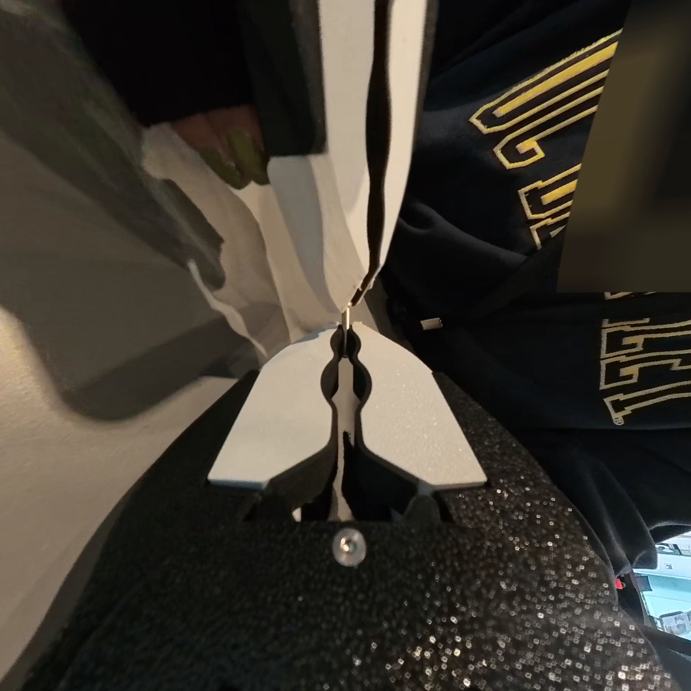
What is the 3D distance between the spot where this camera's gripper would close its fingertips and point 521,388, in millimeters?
146

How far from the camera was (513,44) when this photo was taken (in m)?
0.179

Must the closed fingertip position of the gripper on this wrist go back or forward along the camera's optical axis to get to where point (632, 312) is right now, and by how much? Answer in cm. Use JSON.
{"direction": "forward", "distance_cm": 3.2}

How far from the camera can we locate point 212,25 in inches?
2.15

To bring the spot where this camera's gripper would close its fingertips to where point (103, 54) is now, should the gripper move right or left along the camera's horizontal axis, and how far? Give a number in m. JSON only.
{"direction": "left", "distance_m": 0.051}

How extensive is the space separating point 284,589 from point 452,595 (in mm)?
26

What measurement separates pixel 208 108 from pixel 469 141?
17.5 centimetres

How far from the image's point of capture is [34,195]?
0.081m

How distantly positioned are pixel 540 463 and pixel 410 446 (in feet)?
0.664

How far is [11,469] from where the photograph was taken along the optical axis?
0.065 meters

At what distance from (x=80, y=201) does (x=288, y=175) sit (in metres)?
0.072

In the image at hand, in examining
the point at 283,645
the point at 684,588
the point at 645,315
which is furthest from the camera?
the point at 684,588

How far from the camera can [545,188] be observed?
0.181 m

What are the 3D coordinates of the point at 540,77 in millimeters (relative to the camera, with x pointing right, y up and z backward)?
(115, 158, -171)

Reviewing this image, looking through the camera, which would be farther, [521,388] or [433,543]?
[521,388]

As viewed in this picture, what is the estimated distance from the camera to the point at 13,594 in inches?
2.39

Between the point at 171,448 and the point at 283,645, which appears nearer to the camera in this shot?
the point at 283,645

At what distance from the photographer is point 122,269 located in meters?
0.094

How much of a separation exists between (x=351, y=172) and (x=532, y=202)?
0.544ft

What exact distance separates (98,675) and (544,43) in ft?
0.995

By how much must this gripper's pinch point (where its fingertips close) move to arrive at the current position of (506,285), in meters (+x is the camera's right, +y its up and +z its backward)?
(0.101, 0.029, -0.039)

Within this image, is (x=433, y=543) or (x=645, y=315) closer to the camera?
(x=433, y=543)

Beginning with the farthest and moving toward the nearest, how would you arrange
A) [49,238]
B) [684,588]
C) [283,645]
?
1. [684,588]
2. [49,238]
3. [283,645]

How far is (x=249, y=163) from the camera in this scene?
7.8 cm

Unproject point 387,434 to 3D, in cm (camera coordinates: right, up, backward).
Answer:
(1.1, -2.3, -7.5)

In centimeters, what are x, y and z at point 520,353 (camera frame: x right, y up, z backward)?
(12.2, -0.6, -20.2)

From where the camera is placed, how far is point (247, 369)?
122 millimetres
